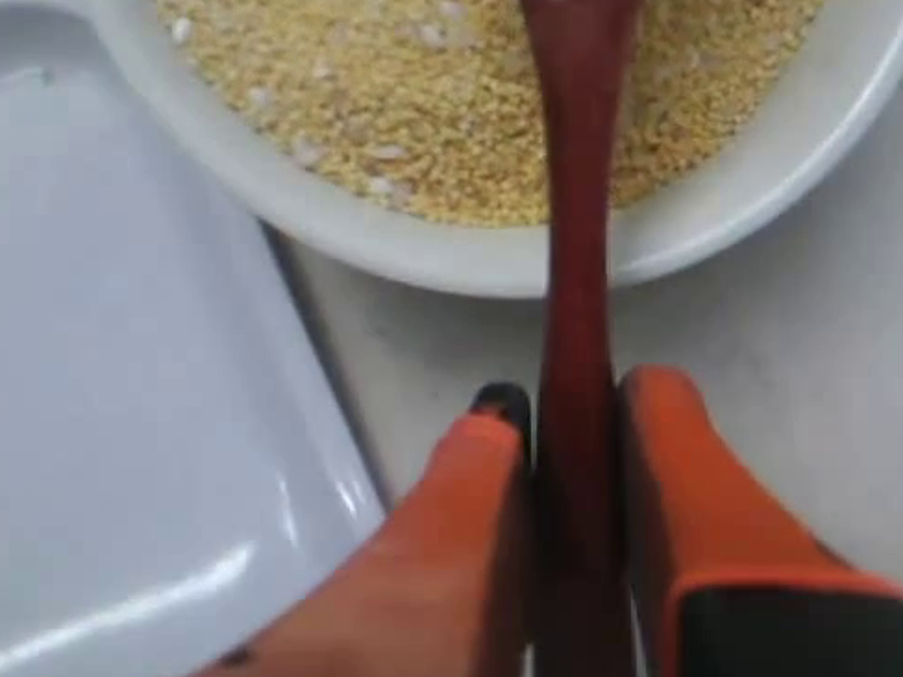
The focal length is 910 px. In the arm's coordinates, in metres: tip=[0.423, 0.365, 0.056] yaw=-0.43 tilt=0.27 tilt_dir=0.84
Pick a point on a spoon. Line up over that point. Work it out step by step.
Spoon: at (576, 80)
Going straight down, the gripper lands at: (581, 462)
Gap right in the picture ≈ -0.003 m
Gap up in the picture ≈ 0.049 m
Picture right, in the arm's axes = (cos(yaw), sin(yaw)) = (cos(-0.43), sin(-0.43)) = (0.909, -0.417)
Picture up, in the arm's axes = (-sin(yaw), cos(yaw)) = (0.417, 0.909)
Move = gap right * picture right + gap up * picture up = -0.003 * (0.909, -0.417) + 0.049 * (0.417, 0.909) = (0.018, 0.046) m
New position = tip + move = (0.423, 0.365) + (0.018, 0.046) = (0.441, 0.411) m
Distance to move = sqrt(0.018^2 + 0.046^2) = 0.049 m
Lined up before the move (within 0.02 m)? 0.049 >= 0.02, so no
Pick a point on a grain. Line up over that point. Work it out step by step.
Grain: at (332, 2)
Going straight down, the gripper lands at: (581, 462)
Gap right in the picture ≈ -0.037 m
Gap up in the picture ≈ 0.061 m
Picture right, in the arm's axes = (cos(yaw), sin(yaw)) = (cos(-0.43), sin(-0.43)) = (0.909, -0.417)
Picture up, in the arm's axes = (-sin(yaw), cos(yaw)) = (0.417, 0.909)
Move = gap right * picture right + gap up * picture up = -0.037 * (0.909, -0.417) + 0.061 * (0.417, 0.909) = (-0.008, 0.071) m
New position = tip + move = (0.423, 0.365) + (-0.008, 0.071) = (0.415, 0.436) m
Distance to move = sqrt((-0.008)^2 + 0.071^2) = 0.071 m
Lined up before the move (within 0.02 m)? 0.071 >= 0.02, so no
